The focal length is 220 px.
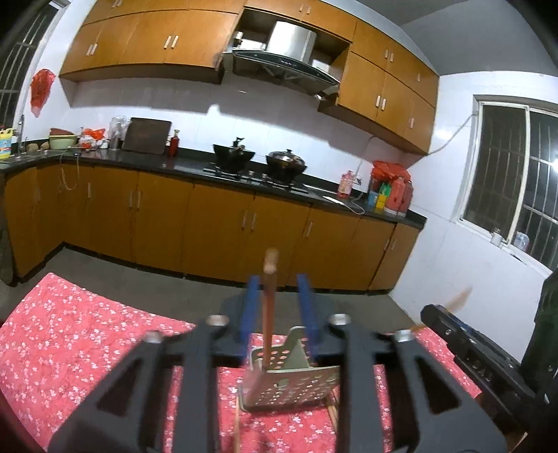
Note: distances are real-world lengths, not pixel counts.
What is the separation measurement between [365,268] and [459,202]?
1051 mm

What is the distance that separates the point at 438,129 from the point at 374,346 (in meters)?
2.374

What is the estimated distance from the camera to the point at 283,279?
156.5 cm

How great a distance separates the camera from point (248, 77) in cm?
149.5

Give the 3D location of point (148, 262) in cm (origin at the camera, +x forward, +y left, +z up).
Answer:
(129.7, 91.4, -24.7)

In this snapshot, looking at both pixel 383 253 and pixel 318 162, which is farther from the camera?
pixel 318 162

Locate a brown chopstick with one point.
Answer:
(269, 314)

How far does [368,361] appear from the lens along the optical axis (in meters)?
0.056

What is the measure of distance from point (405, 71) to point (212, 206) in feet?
6.779

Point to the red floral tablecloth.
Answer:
[87, 345]

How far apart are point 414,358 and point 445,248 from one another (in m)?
1.932

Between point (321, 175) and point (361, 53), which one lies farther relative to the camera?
point (321, 175)

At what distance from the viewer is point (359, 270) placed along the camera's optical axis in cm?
169.2

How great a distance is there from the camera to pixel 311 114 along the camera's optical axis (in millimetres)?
1718

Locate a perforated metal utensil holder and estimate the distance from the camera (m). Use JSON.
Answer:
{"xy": [293, 380], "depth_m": 0.196}

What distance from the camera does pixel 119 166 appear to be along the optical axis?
103.5cm

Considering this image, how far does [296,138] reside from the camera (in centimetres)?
176.7

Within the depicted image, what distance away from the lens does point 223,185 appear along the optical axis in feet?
4.044

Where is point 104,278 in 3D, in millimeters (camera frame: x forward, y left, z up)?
(1078, 1189, -348)

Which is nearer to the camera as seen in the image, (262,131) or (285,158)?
(285,158)
